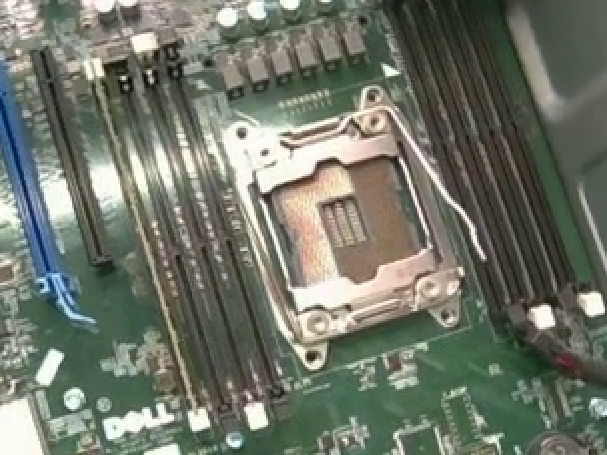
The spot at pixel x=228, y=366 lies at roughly 298 mm from the camera.
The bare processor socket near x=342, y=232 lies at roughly 317 mm from the camera.
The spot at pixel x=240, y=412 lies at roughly 291 mm from the camera.
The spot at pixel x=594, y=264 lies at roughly 327 mm from the camera.
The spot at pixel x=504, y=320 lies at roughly 308 mm from the camera.
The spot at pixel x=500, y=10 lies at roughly 350 mm from the camera.
